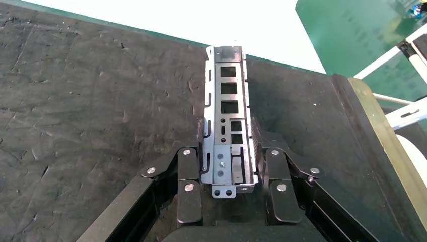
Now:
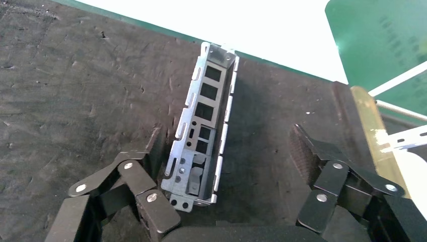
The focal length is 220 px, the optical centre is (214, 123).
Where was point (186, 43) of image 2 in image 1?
[197, 48]
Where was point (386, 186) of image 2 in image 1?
on the gripper
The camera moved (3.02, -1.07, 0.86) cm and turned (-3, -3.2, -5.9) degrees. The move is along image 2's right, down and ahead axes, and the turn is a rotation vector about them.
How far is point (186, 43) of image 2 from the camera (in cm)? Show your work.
Same point in image 1: (197, 48)
Lens distortion: small
With the camera's turn undone = (197, 48) rotated by (3, 3.2, 5.9) degrees = (218, 34)
Disparity in x = 218 - 186 = 32 px
Pixels from centre = 218 - 214 = 4 px
Depth = (focal length * move right - pixels from centre * move ahead) / disparity = (220 * 3.02 - 4 * 0.86) / 32 = (664.4 - 3.44) / 32 = 660.96 / 32 = 20.7 cm
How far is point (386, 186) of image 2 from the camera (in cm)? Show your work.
Same point in image 1: it moves with the camera, so can't triangulate
Depth by eye ≈ 9.4 cm
